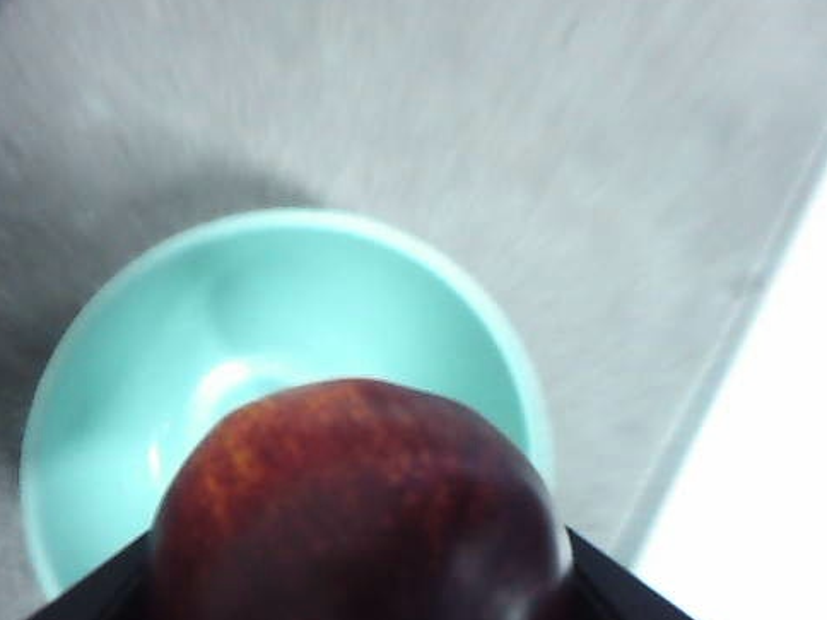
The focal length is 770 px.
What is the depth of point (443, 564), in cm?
8.8
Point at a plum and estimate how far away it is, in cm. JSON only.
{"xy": [361, 578], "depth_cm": 8.6}
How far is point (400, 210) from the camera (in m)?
0.247
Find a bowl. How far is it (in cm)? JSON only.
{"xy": [260, 340], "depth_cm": 23.4}
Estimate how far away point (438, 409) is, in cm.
10.3
